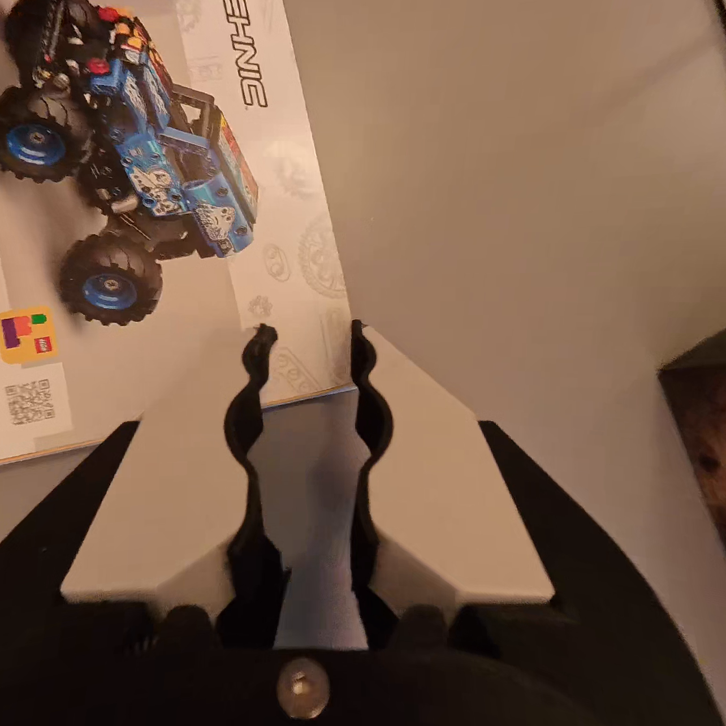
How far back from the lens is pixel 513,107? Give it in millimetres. 186 millimetres
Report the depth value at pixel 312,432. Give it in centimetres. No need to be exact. 16 centimetres
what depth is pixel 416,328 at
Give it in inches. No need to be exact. 7 inches
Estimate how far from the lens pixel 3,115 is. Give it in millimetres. 138 millimetres
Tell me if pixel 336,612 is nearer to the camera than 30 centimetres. Yes
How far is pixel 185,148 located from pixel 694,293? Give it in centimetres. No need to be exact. 20 centimetres
